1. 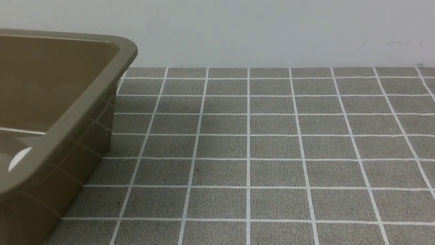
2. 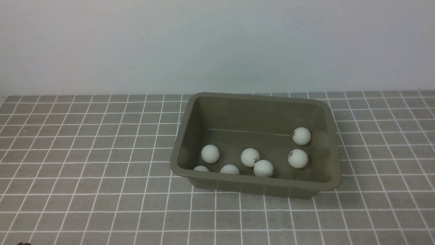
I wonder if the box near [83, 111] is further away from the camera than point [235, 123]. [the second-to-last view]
No.
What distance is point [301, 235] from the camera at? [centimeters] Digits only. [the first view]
34.5
